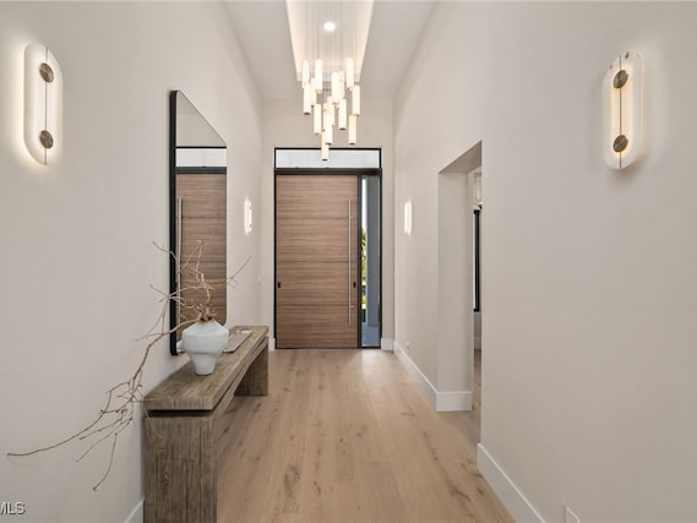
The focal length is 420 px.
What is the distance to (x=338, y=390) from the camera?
13.4ft

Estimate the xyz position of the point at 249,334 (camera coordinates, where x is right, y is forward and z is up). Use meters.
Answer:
(-0.84, 3.52, -0.62)

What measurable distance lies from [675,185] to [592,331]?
579 mm

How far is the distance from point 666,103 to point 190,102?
2434mm

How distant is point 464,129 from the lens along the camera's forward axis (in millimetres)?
2899

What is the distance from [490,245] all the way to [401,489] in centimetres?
145

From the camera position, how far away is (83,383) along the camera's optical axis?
146 cm

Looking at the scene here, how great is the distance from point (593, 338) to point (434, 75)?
2.93m

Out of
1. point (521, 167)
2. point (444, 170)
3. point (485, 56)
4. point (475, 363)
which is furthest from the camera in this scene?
point (475, 363)

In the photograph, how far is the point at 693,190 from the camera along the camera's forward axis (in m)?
1.11

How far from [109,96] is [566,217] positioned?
6.10 feet

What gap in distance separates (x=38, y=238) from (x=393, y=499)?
2.01 meters

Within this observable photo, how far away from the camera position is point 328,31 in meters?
4.16

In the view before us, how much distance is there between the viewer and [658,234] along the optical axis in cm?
122

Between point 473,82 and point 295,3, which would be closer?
point 473,82

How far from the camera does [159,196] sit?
2.19 metres

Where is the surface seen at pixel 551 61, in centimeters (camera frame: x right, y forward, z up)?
(84, 180, 83)

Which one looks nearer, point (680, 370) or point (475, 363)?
point (680, 370)

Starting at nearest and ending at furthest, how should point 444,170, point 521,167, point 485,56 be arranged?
point 521,167 < point 485,56 < point 444,170

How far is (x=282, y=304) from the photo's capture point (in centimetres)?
587

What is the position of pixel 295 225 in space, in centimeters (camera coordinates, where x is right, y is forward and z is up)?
(-74, 587, 49)

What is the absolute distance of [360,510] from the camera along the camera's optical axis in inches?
83.4
